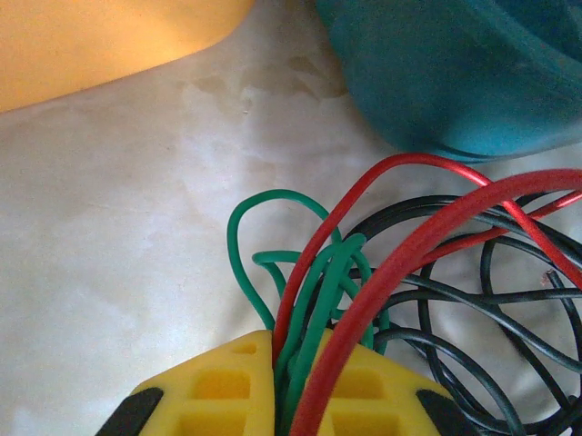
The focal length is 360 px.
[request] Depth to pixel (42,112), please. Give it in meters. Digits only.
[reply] 0.116
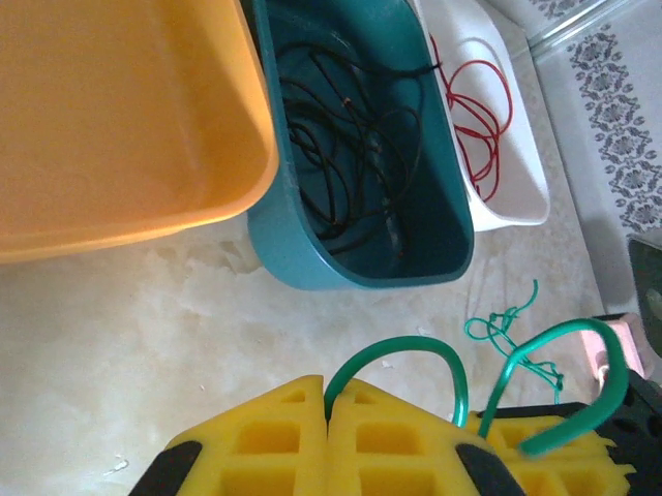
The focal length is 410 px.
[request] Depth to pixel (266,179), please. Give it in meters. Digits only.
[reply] 0.188
